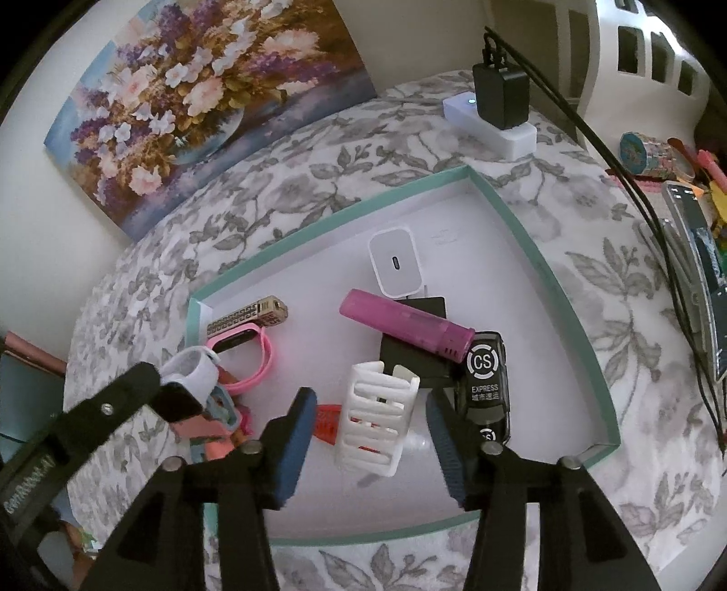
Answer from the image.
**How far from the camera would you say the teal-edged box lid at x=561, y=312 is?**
about 6 inches

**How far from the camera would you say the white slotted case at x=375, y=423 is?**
about 5 inches

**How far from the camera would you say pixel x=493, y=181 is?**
about 8 inches

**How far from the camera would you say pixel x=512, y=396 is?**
about 6 inches

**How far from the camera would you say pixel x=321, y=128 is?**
about 13 inches

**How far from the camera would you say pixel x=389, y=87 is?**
about 14 inches

